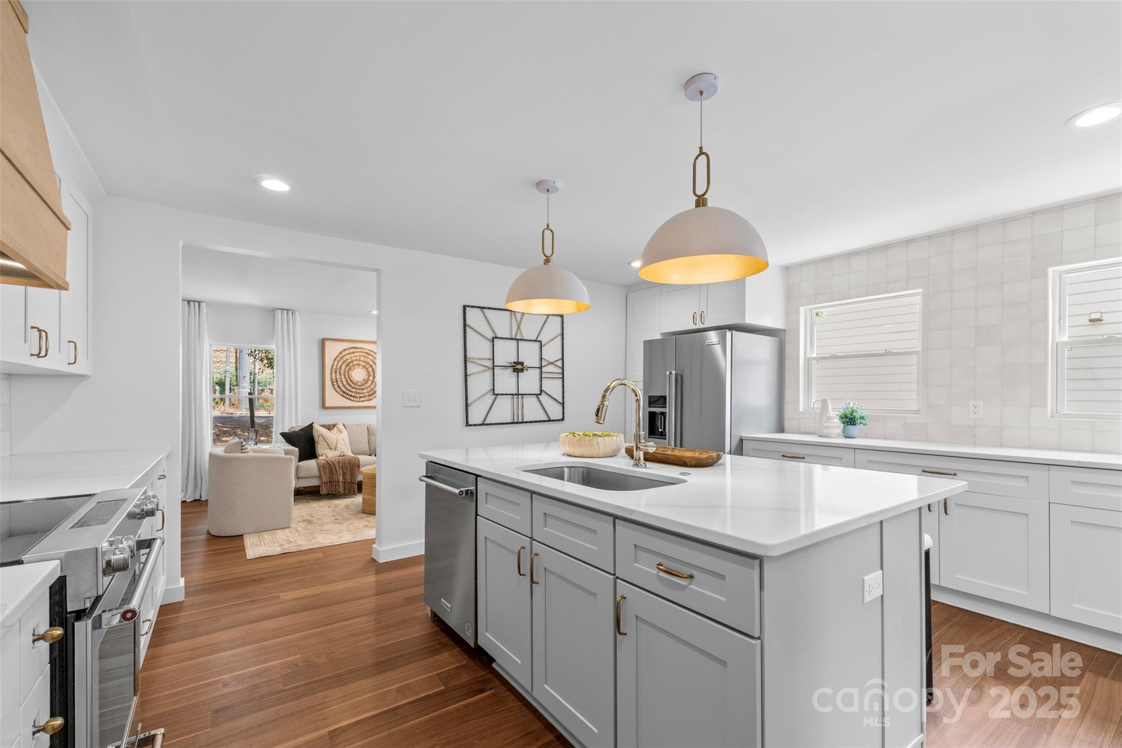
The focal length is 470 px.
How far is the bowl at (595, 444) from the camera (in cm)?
259.1
